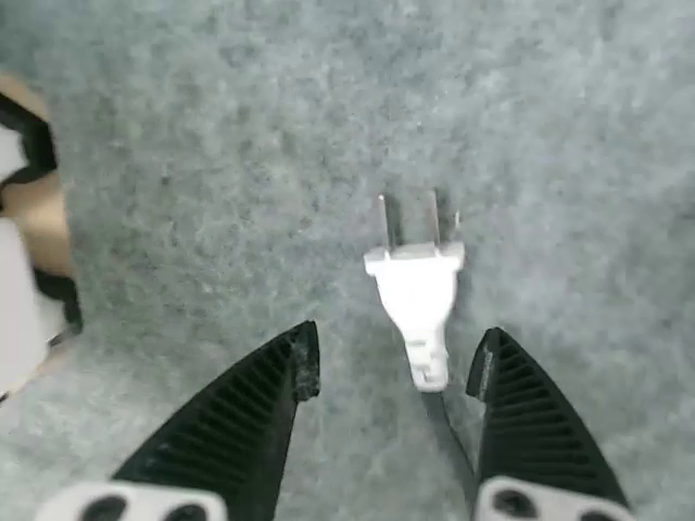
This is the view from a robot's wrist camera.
> What's the depth of the plug at pixel x=418, y=287 in this frame?
a: 0.328m b: 0.206m c: 0.082m d: 0.130m
d
> Distance from point x=139, y=140 to the plug at pixel x=418, y=287?
a: 0.121m b: 0.086m
b
> I'd like the distance from the camera to point x=139, y=140.
a: 0.077m b: 0.233m c: 0.134m
c
> How far is it from point x=202, y=381 over to point x=161, y=301?
a: 0.031m b: 0.068m c: 0.014m
a
> Work out how far point x=114, y=403 is from point x=492, y=472.
a: 0.320m b: 0.147m c: 0.695m
b
> Along the viewing direction, how far away is point x=114, y=403?
a: 0.041m b: 0.179m c: 0.085m d: 0.374m
b
